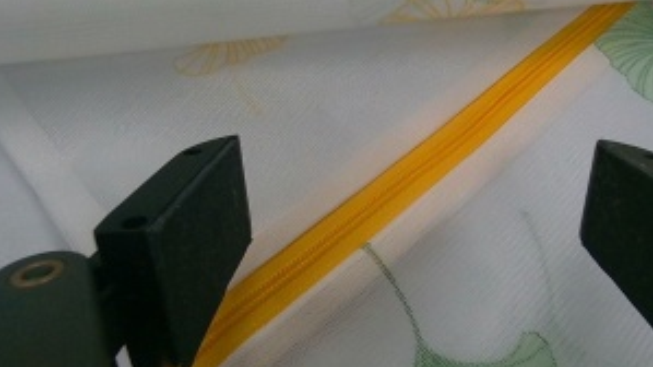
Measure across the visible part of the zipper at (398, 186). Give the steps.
True span ≈ 1.2 cm
Edge pixels: (385, 170), (412, 202)
Span in pixels = √((412 − 385)² + (202 − 170)²) = 42 px
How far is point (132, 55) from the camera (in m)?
0.149
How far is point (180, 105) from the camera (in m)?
0.142
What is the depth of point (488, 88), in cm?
14.7
